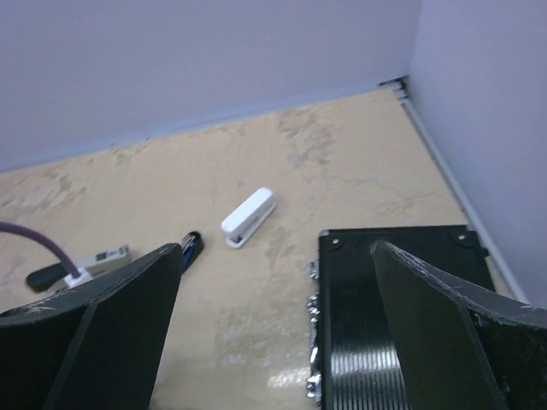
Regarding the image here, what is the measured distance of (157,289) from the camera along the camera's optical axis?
4.75 inches

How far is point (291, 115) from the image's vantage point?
69.8cm

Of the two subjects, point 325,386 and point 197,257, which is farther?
point 197,257

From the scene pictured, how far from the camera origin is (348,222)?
53.2 cm

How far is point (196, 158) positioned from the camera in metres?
0.669

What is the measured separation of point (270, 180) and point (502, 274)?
0.389 meters

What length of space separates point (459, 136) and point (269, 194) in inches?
13.34

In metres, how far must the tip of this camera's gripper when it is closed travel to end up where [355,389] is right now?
0.269

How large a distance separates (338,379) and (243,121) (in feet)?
1.742

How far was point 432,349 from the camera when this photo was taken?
0.094m

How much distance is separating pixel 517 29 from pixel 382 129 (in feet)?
0.860

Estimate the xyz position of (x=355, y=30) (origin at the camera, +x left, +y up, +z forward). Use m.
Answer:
(-0.141, 0.339, 0.628)

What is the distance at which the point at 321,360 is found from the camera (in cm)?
37.0

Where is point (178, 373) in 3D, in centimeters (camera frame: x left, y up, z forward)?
(13.5, -21.6, 44.1)

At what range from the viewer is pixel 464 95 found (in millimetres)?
532

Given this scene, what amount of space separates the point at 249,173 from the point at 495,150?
39.4 cm

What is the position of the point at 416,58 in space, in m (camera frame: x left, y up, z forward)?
(-0.274, 0.305, 0.669)

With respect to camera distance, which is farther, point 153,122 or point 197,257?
point 153,122

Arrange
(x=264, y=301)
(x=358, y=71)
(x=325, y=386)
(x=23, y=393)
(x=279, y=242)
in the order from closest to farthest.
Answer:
(x=23, y=393) < (x=325, y=386) < (x=264, y=301) < (x=279, y=242) < (x=358, y=71)

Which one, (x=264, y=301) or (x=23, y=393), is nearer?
(x=23, y=393)

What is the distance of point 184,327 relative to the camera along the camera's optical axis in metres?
0.475

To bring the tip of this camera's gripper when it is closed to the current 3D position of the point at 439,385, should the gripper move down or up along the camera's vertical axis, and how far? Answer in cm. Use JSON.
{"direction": "down", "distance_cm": 2.9}

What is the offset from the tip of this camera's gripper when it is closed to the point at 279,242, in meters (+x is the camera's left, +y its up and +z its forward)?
(-0.001, -0.032, 0.381)

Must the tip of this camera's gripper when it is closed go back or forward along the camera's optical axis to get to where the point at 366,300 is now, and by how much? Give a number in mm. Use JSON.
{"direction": "forward", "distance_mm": 246}

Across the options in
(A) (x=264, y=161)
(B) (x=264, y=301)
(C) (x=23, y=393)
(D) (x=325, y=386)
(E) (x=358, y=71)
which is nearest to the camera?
(C) (x=23, y=393)

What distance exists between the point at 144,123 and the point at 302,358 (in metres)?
0.580

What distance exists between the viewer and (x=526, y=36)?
0.390 metres
